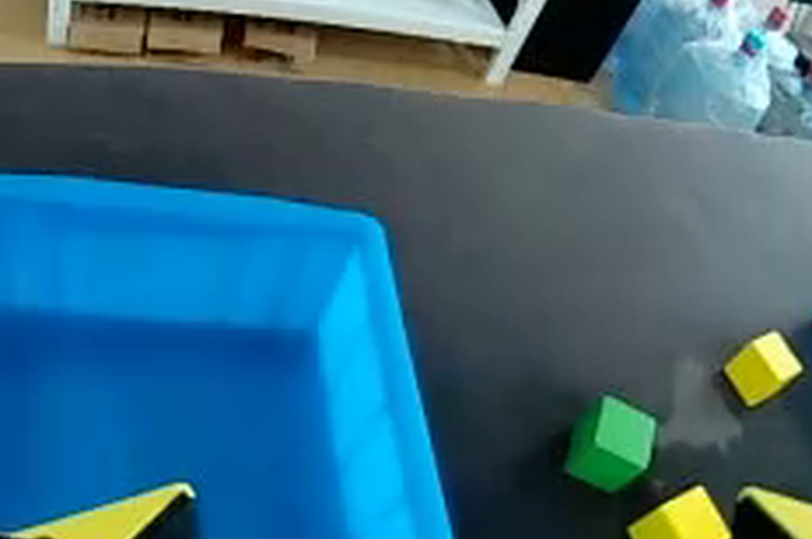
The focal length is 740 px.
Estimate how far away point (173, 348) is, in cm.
29.0
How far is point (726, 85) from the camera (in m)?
1.67
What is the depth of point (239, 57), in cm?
156.9
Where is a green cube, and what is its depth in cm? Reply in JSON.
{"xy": [614, 442], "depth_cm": 31.8}
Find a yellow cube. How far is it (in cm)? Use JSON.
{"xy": [684, 530], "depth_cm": 29.8}
